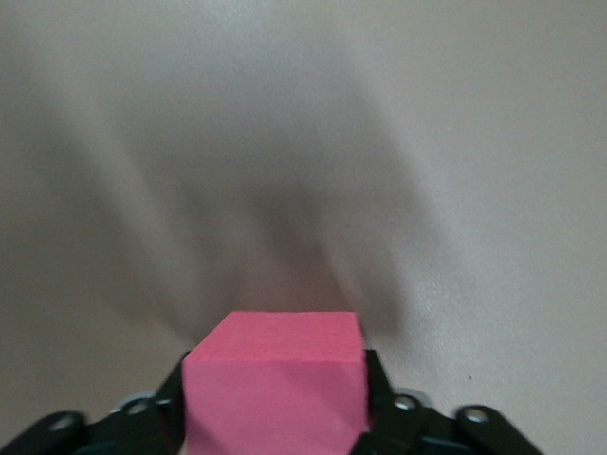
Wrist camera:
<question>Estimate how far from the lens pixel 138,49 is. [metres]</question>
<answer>0.173 metres</answer>
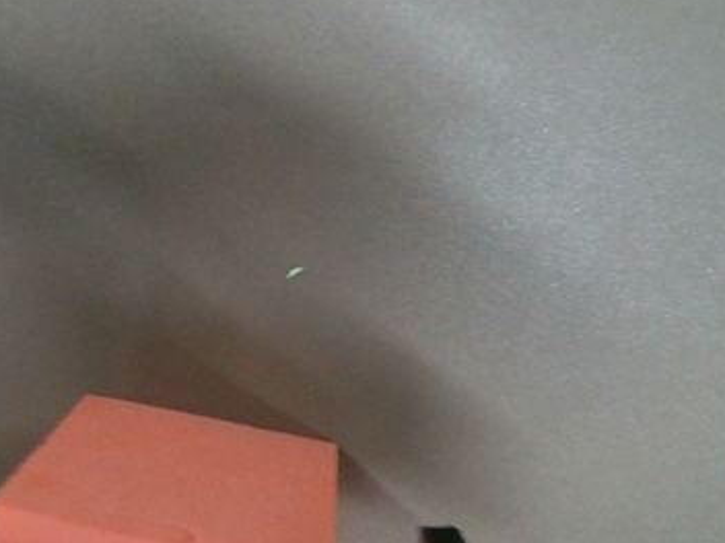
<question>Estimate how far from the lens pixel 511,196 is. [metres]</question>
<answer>0.179 metres</answer>
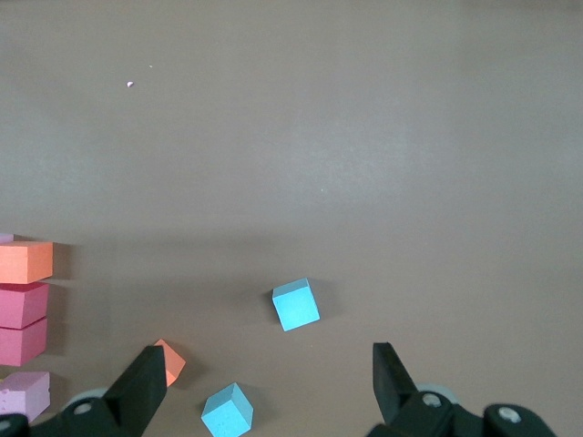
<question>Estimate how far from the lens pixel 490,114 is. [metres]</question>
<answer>0.601 metres</answer>
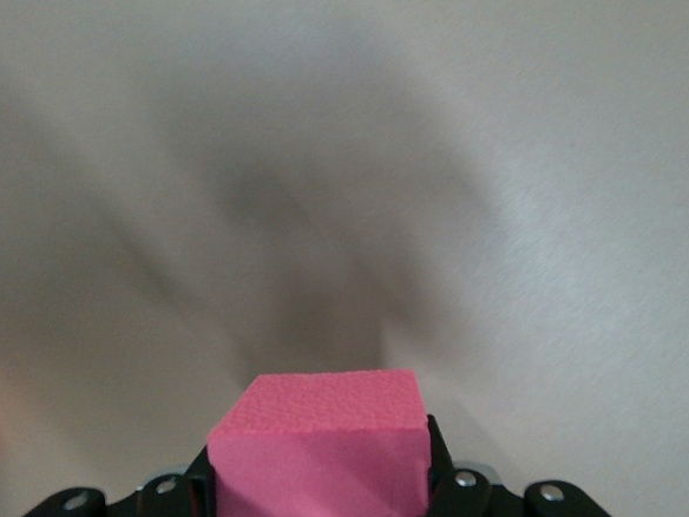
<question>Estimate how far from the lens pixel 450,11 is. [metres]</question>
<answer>0.189 metres</answer>
